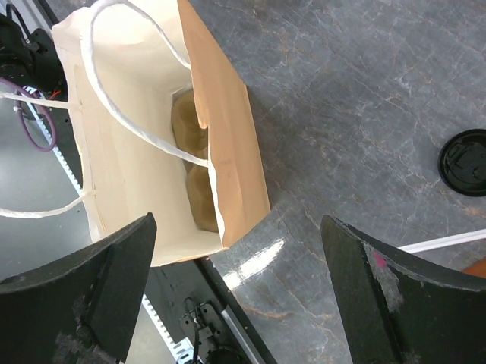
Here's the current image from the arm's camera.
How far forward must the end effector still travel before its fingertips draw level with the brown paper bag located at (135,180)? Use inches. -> 5.0 inches more.
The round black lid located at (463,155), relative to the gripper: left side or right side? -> Pretty sure it's right.
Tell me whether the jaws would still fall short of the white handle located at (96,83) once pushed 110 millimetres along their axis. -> no
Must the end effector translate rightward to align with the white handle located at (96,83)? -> no
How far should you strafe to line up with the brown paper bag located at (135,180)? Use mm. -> 110 millimetres left, more or less.
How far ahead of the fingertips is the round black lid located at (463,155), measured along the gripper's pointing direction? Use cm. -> The round black lid located at (463,155) is 20.9 centimetres ahead.
